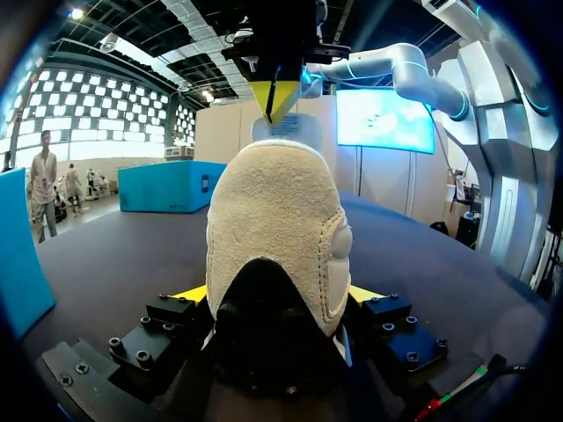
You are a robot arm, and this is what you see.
What is the depth value of point [387, 106]? Use cm. Answer in JSON. Answer: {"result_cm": 139.5}
For this photo, is point [261, 216] or point [146, 210] closer to the camera? Answer in JSON. Answer: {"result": "point [261, 216]"}
Can you tell if point [383, 94] is more than 70 cm away from the camera? Answer in JSON. Answer: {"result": true}
How far does point [427, 124] sit from point [383, 258]? Use cm. Answer in JSON. Answer: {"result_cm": 184.4}
